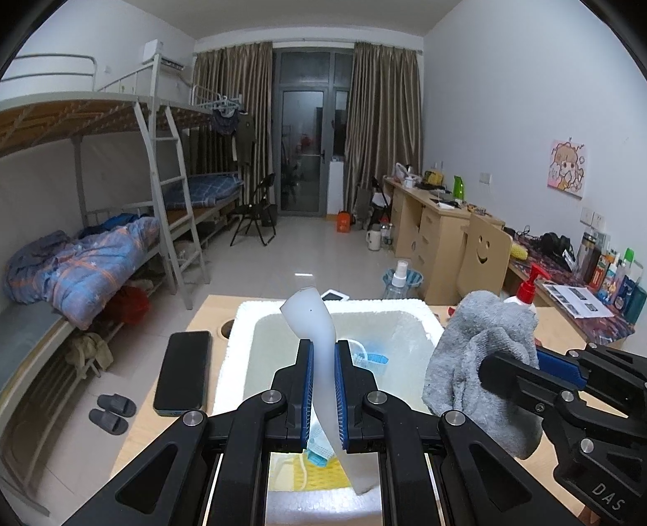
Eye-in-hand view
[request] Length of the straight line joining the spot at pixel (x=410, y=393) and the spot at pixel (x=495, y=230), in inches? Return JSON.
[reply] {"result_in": 36.7}
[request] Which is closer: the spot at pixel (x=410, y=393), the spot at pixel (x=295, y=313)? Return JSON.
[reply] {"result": "spot at pixel (x=295, y=313)"}
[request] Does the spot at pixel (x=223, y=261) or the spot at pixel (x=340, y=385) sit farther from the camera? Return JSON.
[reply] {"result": "spot at pixel (x=223, y=261)"}
